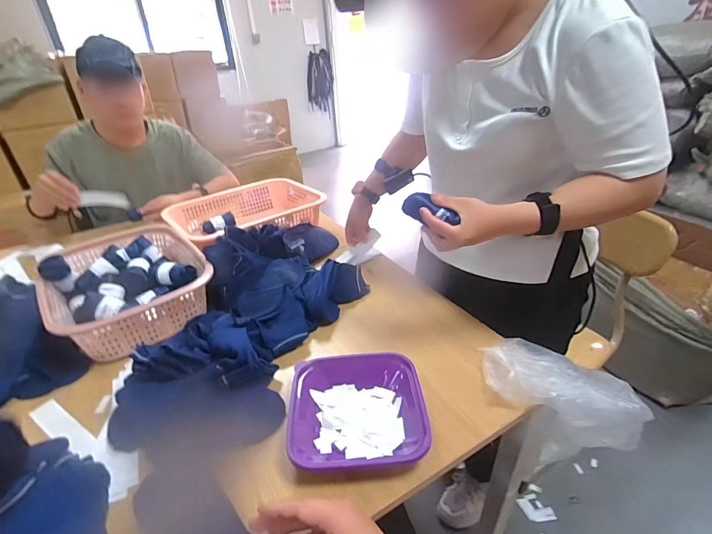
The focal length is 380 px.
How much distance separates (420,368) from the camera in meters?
0.66

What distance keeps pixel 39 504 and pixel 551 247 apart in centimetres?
81.6

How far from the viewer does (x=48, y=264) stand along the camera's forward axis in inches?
32.00

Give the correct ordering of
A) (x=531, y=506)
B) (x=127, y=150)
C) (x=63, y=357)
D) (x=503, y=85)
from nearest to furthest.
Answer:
(x=503, y=85)
(x=63, y=357)
(x=531, y=506)
(x=127, y=150)

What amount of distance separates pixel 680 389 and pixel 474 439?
1.29m

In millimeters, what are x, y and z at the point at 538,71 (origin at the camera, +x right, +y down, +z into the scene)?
(259, -276, 542)

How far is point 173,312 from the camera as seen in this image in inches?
29.37

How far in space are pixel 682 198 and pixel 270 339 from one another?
2449 mm

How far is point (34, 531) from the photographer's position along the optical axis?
43.8cm

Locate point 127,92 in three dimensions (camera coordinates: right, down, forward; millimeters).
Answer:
(-737, -562, 1233)

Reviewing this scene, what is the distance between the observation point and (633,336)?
4.433 ft

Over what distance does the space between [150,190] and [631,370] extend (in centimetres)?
192.7

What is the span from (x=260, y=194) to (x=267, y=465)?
97.8 centimetres

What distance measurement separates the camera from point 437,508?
1.15 m

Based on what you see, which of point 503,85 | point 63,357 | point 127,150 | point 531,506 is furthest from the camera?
point 127,150

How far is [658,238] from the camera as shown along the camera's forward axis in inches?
36.93

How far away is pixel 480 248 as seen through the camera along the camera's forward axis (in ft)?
2.38

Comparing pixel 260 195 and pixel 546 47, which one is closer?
pixel 546 47

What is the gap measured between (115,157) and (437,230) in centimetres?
129.9

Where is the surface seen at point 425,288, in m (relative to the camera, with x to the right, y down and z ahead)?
(0.154, 0.047, 0.848)

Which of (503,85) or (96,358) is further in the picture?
(96,358)

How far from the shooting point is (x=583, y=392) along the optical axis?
21.32 inches

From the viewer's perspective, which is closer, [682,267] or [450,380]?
[450,380]
